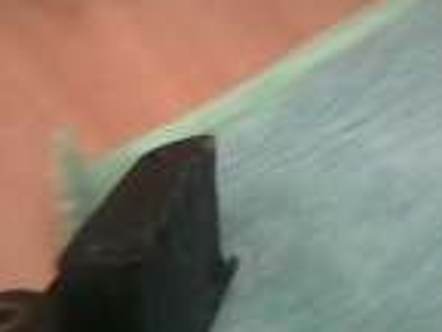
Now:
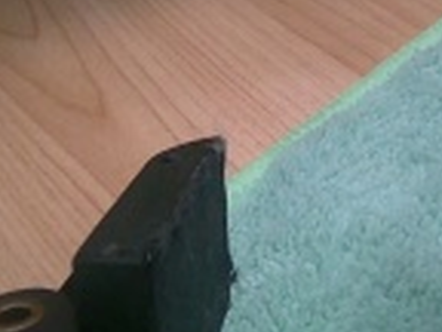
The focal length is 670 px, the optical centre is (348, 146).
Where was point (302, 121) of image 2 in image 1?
[317, 42]
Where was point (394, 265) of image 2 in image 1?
[422, 234]
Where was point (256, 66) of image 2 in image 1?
out of view
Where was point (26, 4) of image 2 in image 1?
out of view
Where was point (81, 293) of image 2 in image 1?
on the gripper
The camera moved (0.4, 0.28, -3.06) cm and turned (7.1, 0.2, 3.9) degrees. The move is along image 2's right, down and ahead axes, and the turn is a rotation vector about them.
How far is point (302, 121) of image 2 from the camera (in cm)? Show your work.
In image 1: (317, 42)
Lens distortion: small
With the camera's turn undone = (317, 42) rotated by (-7.1, -0.2, -3.9) degrees = (311, 128)
Disparity in x = 311 - 302 = 9 px, too small to triangulate
Depth ≈ 16.6 cm
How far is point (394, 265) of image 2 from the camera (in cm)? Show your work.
In image 1: (422, 234)
Lens distortion: small
With the camera's turn undone = (422, 234) rotated by (-7.1, -0.2, -3.9) degrees = (430, 315)
Disparity in y = 315 - 265 = 50 px
Pixels from centre = 315 - 146 = 169 px
Depth = (focal length · move down - pixels from centre · move ahead) / disparity = (670 · 0.28 - 169 · (-3.06)) / 50 = (187.6 - (-517.14)) / 50 = 704.74 / 50 = 14.1 cm
